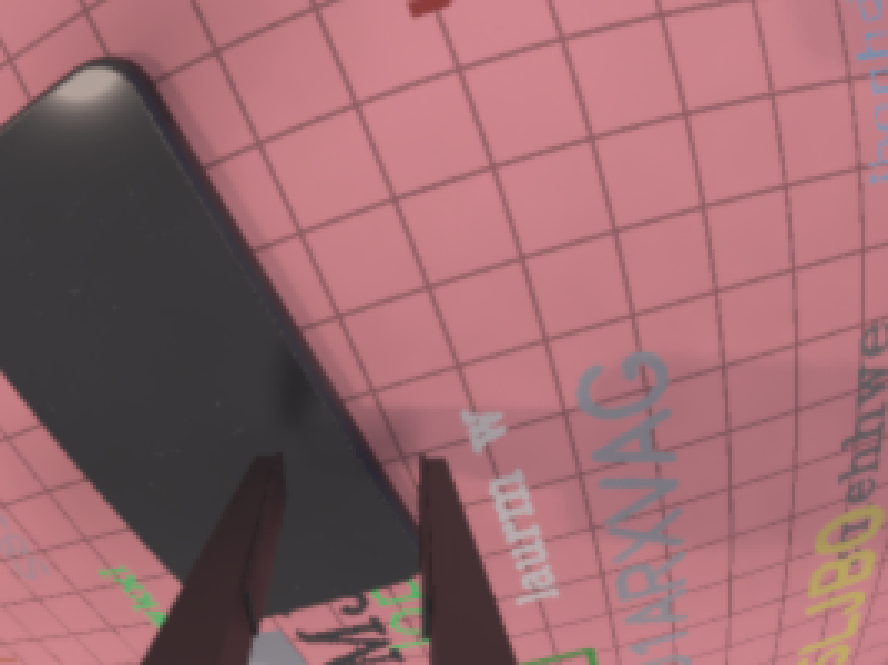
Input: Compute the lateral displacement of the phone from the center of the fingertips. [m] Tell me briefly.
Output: For the phone: 0.044 meters left.
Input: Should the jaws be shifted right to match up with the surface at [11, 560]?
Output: No
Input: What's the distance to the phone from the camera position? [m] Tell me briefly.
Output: About 0.143 meters from the camera.
